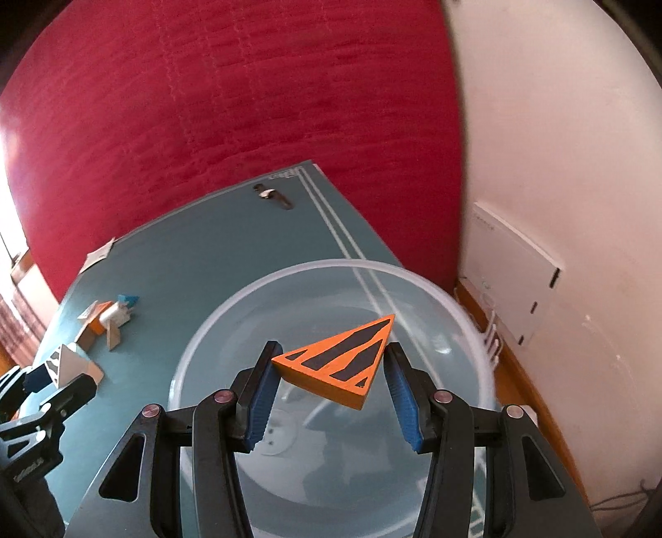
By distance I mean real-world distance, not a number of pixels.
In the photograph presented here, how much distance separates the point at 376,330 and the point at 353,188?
0.661 m

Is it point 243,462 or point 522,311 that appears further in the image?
point 522,311

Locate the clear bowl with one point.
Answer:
(207,331)

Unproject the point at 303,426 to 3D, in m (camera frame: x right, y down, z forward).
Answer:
(-0.020, 0.103, 0.162)

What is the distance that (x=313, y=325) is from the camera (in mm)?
227

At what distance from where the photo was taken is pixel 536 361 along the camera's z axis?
0.599 metres

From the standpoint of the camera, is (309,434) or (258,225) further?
(258,225)

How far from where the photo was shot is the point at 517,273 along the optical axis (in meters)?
0.638

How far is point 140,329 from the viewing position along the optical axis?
0.875 feet

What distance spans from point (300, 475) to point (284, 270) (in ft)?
0.573

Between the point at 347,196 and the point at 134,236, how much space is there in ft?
2.045

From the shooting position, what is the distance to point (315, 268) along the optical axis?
233 mm

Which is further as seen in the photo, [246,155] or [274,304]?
[246,155]

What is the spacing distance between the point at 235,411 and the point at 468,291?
1.073 metres

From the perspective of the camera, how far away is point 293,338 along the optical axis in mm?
220

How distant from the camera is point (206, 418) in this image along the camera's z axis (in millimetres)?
65

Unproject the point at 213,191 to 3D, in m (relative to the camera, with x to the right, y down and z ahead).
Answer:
(-0.325, -0.246, 0.619)

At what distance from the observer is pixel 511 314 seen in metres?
0.706
